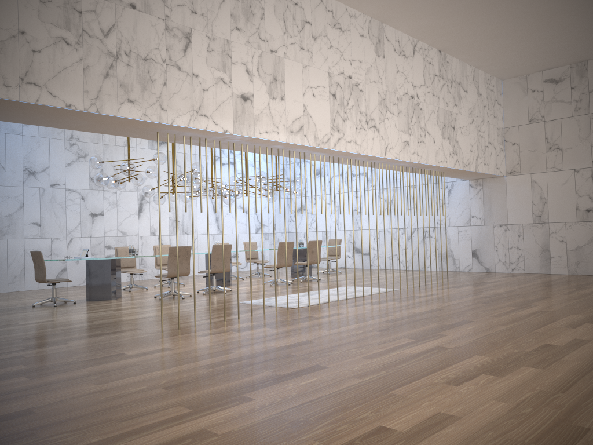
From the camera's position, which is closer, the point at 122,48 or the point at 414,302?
the point at 122,48

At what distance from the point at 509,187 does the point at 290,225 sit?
7972 millimetres

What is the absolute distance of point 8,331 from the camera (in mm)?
6629

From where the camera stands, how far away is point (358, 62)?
8.89 meters

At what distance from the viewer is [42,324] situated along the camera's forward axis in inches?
280

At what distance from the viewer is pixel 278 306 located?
8199 millimetres

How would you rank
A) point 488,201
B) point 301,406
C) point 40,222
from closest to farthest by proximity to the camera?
1. point 301,406
2. point 40,222
3. point 488,201

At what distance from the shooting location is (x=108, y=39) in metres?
5.61

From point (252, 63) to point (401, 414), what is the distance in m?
5.34

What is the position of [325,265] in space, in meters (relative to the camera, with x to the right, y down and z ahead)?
(0.98, 1.46, 17.58)

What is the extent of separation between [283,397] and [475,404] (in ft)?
4.19

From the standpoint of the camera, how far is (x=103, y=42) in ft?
18.3

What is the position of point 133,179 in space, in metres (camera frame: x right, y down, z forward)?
(-3.53, -0.92, 11.11)

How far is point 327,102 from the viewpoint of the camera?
8.24 metres

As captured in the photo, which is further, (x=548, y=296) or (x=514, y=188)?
(x=514, y=188)

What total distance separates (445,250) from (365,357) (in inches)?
411

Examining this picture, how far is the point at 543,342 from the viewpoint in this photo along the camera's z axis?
508 centimetres

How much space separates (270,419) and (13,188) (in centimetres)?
1137

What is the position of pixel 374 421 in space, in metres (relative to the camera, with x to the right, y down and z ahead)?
(0.47, 1.19, 3.07)

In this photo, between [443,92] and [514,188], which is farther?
[514,188]

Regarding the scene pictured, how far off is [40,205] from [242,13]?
8282 millimetres

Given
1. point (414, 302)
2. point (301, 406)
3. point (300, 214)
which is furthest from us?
point (300, 214)

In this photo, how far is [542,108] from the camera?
12663 mm
